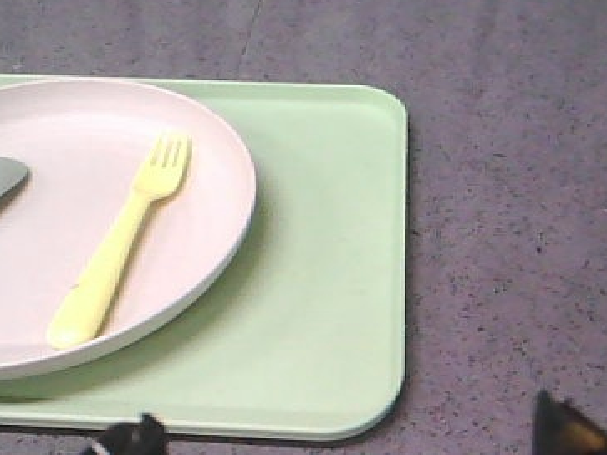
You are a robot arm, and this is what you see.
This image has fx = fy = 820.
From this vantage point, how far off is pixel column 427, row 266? Approx. 41.8 centimeters.
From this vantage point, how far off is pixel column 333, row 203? Approx. 45.4 centimeters.
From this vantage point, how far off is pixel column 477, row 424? Approx. 34.6 centimeters.
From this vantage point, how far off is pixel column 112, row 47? Approx. 60.1 centimeters.
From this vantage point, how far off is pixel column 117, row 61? Approx. 58.7 centimeters.
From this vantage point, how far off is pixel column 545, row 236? Approx. 43.2 centimeters.
